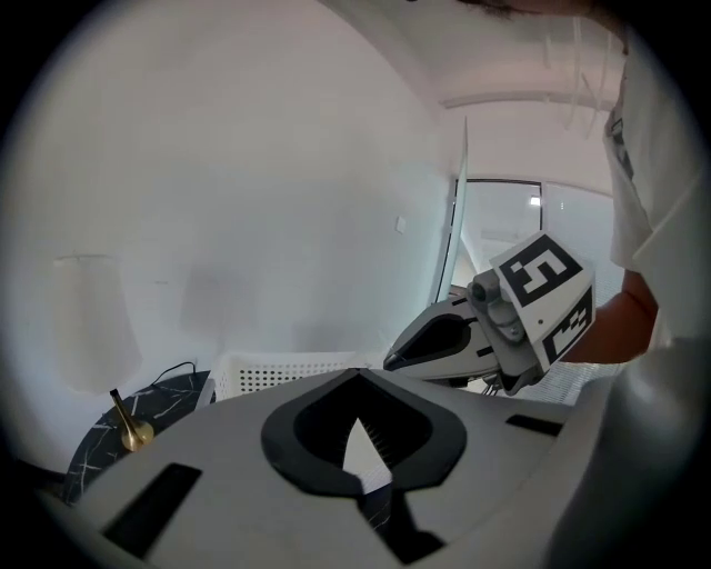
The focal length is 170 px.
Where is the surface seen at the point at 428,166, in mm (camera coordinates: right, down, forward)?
(569, -947, 1106)

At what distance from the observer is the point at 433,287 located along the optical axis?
1539mm

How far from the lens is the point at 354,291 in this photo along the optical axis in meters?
0.822

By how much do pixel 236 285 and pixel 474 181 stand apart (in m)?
2.261

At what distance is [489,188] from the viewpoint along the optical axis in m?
1.443

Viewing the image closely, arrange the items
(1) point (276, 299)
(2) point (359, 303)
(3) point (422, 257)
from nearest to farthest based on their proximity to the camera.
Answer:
1. (1) point (276, 299)
2. (2) point (359, 303)
3. (3) point (422, 257)

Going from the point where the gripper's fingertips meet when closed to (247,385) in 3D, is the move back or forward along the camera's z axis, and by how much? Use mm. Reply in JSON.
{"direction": "forward", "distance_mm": 179}

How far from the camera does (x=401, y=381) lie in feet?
0.288

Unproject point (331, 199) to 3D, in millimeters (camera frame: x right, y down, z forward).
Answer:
(-100, -347, 629)

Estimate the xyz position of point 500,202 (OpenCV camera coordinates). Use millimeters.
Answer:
(1772, -1018, 1564)

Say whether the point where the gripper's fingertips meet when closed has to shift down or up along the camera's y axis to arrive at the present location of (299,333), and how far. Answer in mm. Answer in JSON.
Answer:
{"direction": "down", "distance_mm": 145}

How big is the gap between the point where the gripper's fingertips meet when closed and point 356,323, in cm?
78.1

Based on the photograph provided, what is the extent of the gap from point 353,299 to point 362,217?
40.3 centimetres

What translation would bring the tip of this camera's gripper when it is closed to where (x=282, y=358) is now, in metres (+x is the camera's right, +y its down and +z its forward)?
(-0.164, 0.102, 0.213)

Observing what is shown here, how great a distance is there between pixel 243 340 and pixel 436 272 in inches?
61.90

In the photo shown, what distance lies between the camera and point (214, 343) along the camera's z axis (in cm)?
42.6

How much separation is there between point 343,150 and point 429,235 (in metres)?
0.958

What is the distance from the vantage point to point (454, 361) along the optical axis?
0.393 ft

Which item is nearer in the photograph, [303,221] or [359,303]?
[303,221]

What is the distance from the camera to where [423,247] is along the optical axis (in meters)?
1.250

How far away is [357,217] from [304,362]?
0.637 m

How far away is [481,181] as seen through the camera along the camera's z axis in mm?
1397

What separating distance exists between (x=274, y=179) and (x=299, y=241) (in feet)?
0.753

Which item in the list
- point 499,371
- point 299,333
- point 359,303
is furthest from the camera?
point 359,303

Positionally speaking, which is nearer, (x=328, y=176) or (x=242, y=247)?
(x=242, y=247)

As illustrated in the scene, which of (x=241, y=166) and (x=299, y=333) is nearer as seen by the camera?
(x=241, y=166)

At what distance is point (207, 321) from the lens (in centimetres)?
40.4
